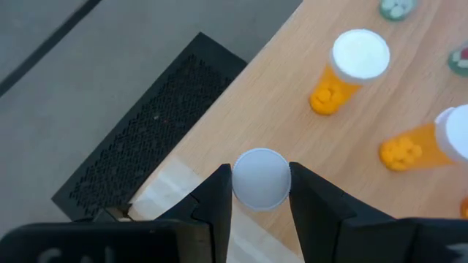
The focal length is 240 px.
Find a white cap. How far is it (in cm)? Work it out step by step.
Location: (260, 170)
Edge pixels: (261, 148), (261, 210)
Apparent size = 210 − 148 = 62 px
Physical size ≈ 2.6 cm
Distance = focal length × physical size / apparent size = 240 × 2.6 / 62 = 10.1 cm
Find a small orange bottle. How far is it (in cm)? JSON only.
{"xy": [360, 53], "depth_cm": 10.9}
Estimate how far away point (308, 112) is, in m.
0.166
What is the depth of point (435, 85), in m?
0.164
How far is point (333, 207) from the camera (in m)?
0.065
